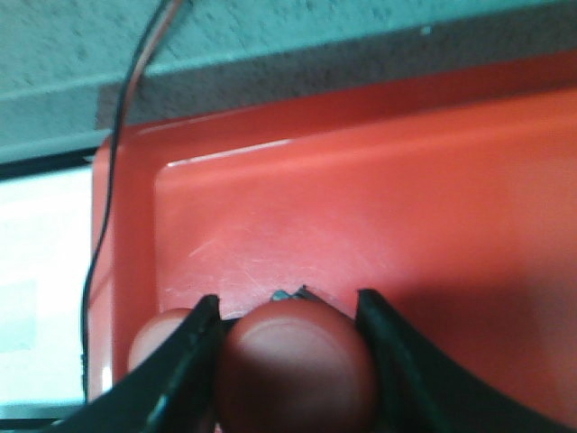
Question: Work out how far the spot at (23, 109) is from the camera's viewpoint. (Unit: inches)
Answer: about 7.9 inches

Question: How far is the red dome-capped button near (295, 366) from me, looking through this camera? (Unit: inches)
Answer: about 3.3 inches

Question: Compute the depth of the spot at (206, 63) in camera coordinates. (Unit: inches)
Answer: about 7.1 inches

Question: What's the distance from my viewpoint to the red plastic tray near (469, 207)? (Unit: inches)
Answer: about 9.4 inches

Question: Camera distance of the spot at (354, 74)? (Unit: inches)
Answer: about 7.8 inches

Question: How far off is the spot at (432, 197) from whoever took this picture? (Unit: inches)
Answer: about 9.6 inches

